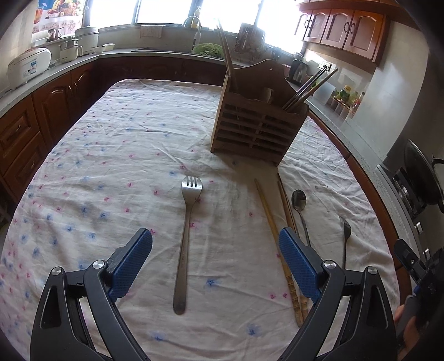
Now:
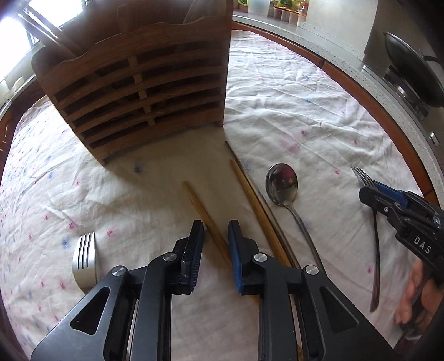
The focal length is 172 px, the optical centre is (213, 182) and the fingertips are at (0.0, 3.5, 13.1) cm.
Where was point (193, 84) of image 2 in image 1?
[276, 139]
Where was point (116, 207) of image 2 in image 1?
[218, 172]
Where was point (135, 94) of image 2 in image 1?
[254, 130]
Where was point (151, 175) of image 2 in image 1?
[240, 168]
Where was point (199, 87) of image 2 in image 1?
[278, 141]
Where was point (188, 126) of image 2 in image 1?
[262, 158]
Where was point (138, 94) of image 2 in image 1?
[255, 130]
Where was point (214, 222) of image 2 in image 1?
[266, 200]
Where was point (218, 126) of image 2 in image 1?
[275, 165]
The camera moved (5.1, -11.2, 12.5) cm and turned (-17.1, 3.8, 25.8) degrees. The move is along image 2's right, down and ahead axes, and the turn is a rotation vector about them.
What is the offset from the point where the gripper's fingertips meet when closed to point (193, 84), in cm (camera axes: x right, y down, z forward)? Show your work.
Same point in image 1: (276, 139)
Lens distortion: too large to triangulate
Estimated depth ≈ 12.5 cm
Right of the camera ≈ -1.7 cm
Down from the camera ≈ -8.0 cm
Offset = (right, down, depth) - fingertips = (-1.7, -8.0, 12.5) - (0.0, 3.5, 13.1) = (-1.7, -11.5, -0.6) cm
Would the fingertips close on that exact spot? no
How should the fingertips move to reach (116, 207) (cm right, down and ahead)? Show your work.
Same point in image 1: (218, 172)
Lens distortion: large, but it has little effect on this depth
Corrected for the turn = (218, 172) rotated by (17.1, -3.8, -25.8) degrees = (190, 121)
Parallax in y = 121 - 207 = -86 px
Pixels from centre = 121 - 182 = -61 px
Depth = (focal length × move down - pixels from centre × move ahead) / parallax = (172 × (-11.2) - (-61) × 12.5) / (-86) = (-1926.4 - (-762.5)) / (-86) = -1163.9 / (-86) = 13.5 cm
Right of the camera ≈ -8.7 cm
Down from the camera ≈ 2.3 cm
Offset = (right, down, depth) - fingertips = (-8.7, 2.3, 13.5) - (0.0, 3.5, 13.1) = (-8.7, -1.2, 0.4) cm
Would the fingertips close on that exact spot? no
